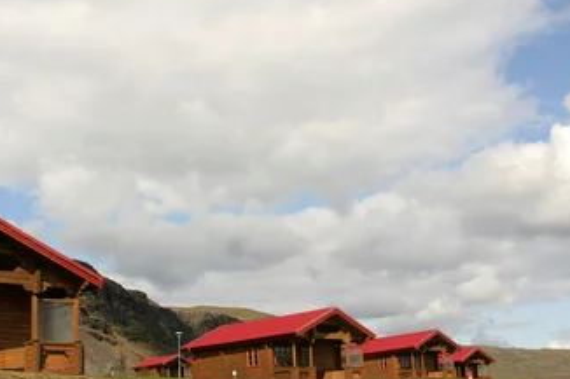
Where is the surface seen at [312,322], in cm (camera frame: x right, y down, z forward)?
(167, 822, 5373)

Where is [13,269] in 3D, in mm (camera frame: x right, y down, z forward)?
(-10191, 3018, 32247)

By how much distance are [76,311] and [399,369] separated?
45833 millimetres

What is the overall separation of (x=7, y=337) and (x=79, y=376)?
4423 millimetres

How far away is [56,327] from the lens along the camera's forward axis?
3308cm

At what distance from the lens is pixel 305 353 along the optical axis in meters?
55.4

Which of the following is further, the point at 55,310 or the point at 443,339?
the point at 443,339

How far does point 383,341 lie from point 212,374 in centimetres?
2282

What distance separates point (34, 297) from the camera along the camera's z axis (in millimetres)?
31958

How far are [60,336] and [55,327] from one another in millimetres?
393

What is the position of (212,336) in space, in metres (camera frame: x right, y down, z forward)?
(-5.17, 10.43, 61.59)

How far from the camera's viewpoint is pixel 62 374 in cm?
3089

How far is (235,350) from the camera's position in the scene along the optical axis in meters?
57.3

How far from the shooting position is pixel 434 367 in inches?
3004

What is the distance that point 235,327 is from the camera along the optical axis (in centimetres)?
6100

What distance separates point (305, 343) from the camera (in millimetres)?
54782

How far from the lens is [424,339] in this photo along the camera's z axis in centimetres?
7378

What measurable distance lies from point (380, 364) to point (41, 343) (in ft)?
159

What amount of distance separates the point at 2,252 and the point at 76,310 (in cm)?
356
